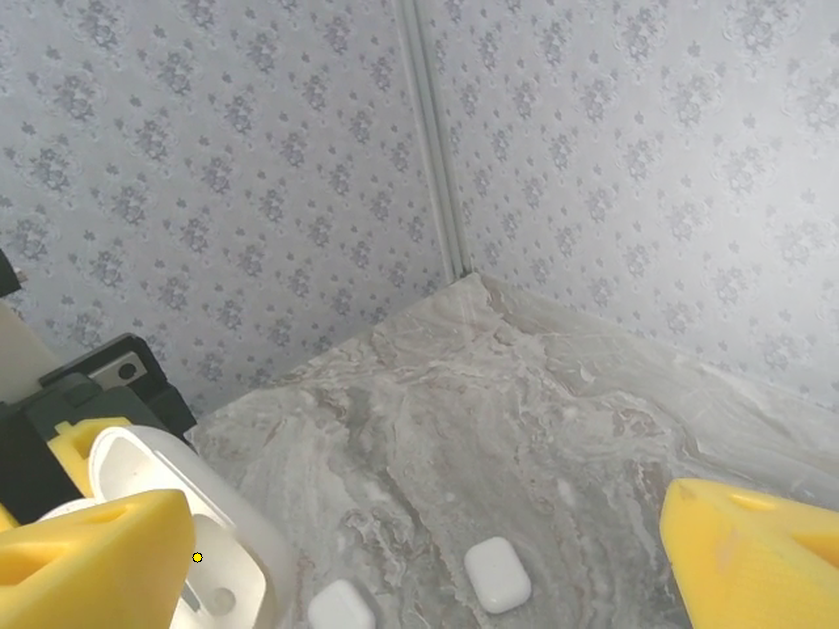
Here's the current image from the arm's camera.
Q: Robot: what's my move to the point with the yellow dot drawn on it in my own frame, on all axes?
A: Left by 4.5 cm, down by 1.3 cm and back by 0.1 cm
